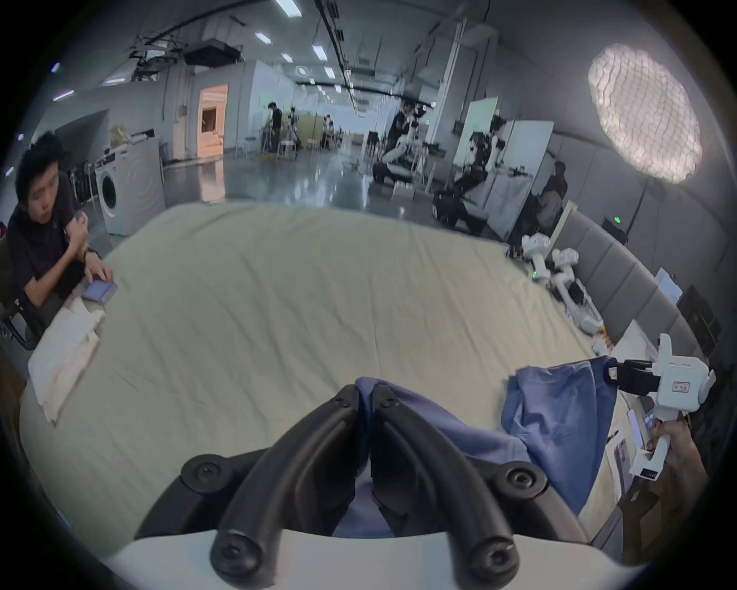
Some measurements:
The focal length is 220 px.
Input: How far is point (231, 294) from me, looking through this camera? A rough figure will do. Say it as you would aloud.
Output: fifteen inches
Input: Of point (474, 146) and point (450, 367), which one is farther from the camera?
Output: point (474, 146)
Input: farther from camera: point (549, 291) than point (443, 386)?
Output: yes
Input: So how far away from us is point (344, 262) in this picture? A rough figure will do. Say it as you would aloud.
Output: twenty-one inches
Input: If I'm looking through this camera, how far away is point (240, 214)? A rough figure will do. Say it as you would aloud.
Output: twenty-six inches
